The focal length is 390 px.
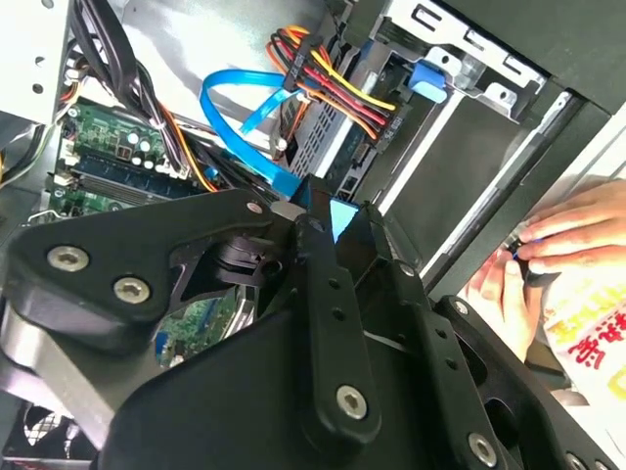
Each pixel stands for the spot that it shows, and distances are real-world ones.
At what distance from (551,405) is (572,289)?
64.6 centimetres

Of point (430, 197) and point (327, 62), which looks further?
point (430, 197)

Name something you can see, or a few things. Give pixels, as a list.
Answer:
- blue flat cable [245,77]

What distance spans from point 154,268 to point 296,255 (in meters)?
0.04

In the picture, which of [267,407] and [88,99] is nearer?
[267,407]

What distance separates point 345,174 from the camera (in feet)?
0.63

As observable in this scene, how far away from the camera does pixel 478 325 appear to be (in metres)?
0.11

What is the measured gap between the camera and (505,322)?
1.492ft

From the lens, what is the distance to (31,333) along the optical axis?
0.07 m

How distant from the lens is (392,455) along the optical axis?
6.4 centimetres

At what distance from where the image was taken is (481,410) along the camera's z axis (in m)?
0.07

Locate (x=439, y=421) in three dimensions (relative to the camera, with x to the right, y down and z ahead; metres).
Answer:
(0.023, 0.033, 0.068)

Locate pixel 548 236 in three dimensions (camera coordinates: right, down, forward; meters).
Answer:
(0.253, 0.003, 0.410)

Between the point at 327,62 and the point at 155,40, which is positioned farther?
the point at 155,40

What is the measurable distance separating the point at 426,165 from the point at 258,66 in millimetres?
150

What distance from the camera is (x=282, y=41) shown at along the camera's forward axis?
171 mm

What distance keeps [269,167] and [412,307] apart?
0.09 metres

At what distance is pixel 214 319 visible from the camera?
375 millimetres
